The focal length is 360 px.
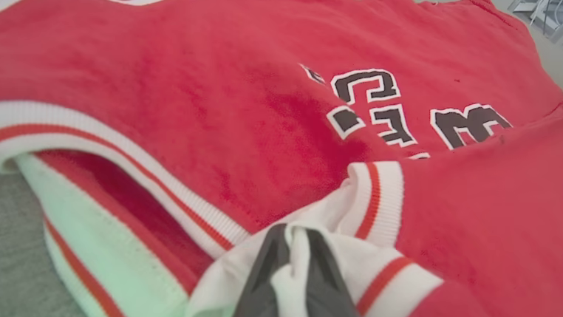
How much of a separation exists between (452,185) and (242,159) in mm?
102

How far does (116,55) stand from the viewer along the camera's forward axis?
0.533 feet

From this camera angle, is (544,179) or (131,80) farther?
(544,179)

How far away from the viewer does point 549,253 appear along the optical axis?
0.165 meters

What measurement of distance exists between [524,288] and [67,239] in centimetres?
17.2

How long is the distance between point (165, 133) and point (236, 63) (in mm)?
55

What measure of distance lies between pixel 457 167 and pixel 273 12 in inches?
5.82

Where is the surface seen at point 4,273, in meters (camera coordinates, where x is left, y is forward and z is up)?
(0.079, 0.104, -0.033)

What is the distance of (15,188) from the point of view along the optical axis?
0.122 m

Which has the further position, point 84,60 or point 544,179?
point 544,179

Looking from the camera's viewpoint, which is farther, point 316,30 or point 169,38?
point 316,30

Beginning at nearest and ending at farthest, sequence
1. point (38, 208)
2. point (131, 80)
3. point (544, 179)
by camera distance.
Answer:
point (38, 208) → point (131, 80) → point (544, 179)

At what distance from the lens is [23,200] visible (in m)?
0.120

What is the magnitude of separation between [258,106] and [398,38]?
16.1cm

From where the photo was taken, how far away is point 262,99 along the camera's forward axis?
17.1cm

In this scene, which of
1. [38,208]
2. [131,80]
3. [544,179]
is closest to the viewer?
[38,208]

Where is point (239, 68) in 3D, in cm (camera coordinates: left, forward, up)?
(2.0, 17.8, 4.3)

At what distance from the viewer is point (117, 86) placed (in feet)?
0.500

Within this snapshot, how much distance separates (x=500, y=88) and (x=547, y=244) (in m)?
0.153

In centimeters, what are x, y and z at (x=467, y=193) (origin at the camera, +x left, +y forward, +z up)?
(-9.0, 17.1, -1.7)

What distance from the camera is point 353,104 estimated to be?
0.197 metres

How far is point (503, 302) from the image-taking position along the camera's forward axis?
136 millimetres

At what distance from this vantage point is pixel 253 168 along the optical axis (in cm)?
14.8
